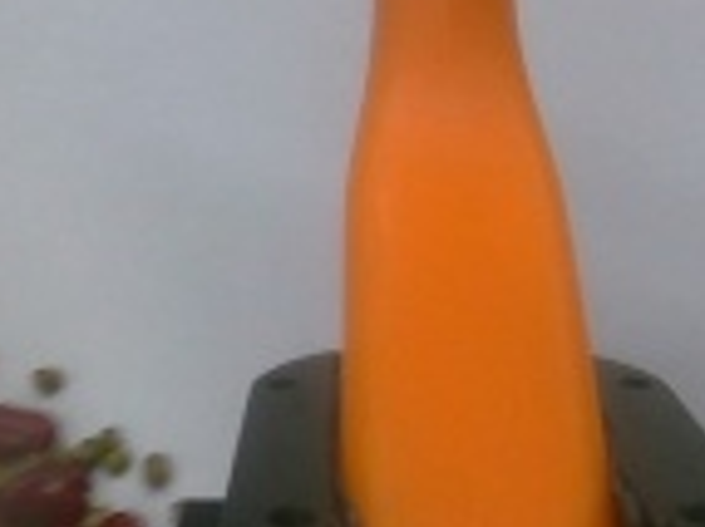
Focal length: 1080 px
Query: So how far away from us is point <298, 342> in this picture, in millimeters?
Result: 188 mm
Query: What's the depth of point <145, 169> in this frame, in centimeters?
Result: 22.0 cm
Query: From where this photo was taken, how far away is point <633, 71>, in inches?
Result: 8.7 in
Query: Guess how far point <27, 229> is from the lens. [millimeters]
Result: 213 mm
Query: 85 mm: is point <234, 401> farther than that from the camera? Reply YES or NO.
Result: YES
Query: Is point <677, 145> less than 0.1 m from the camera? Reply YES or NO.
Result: NO
